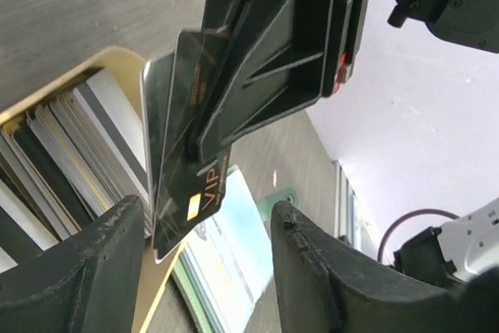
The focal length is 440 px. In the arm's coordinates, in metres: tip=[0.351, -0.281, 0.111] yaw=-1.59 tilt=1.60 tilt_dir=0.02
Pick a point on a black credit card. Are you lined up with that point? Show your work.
Black credit card: pixel (190, 187)
Spot straight below the gripper: (29, 285)
Offset right in the picture ≈ 0.010 m
Offset up in the picture ≈ 0.021 m
Picture right, in the arm's axes = (cos(yaw), sin(yaw)) = (cos(-1.59), sin(-1.59)) = (-0.019, -1.000)
Picture up, in the arm's axes = (-sin(yaw), cos(yaw)) = (1.000, -0.019)
Move = offset right × picture right + offset up × picture up = 0.010 × (-0.019, -1.000) + 0.021 × (1.000, -0.019) = (0.021, -0.010) m
New position = tip + move = (0.351, -0.281) + (0.021, -0.010) = (0.372, -0.291) m
Length of the move = √(0.021² + (-0.010)²) = 0.023 m
Lined up (within 0.02 m)? 0.023 ≥ 0.02, so no
